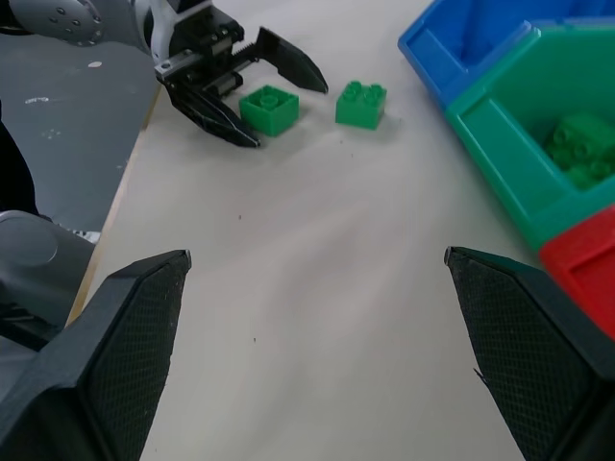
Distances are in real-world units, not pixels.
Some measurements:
**How far off is pixel (273, 84) from pixel (54, 32)? No need to be exact.**
approximately 0.18 m

**Would you say pixel (362, 314) or pixel (54, 32) is farther from the camera?**
pixel (54, 32)

**distance camera pixel (38, 250)
No need to be exact.**
approximately 0.37 m

